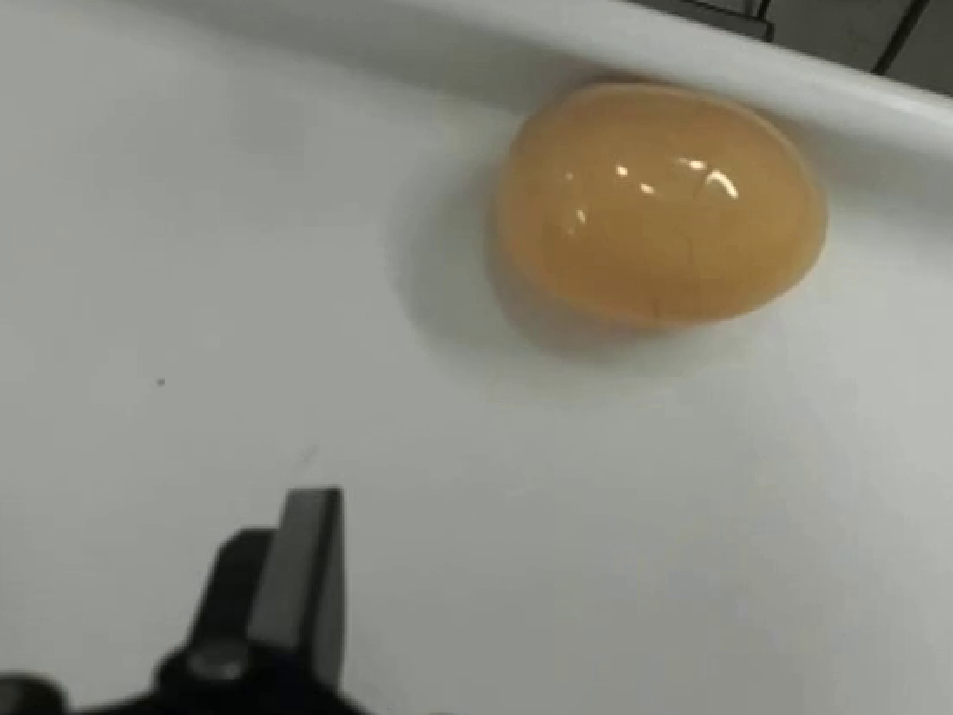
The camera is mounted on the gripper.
The estimated width of the egg is 6.6 cm.
The range from the camera to the egg is 24.3 cm.
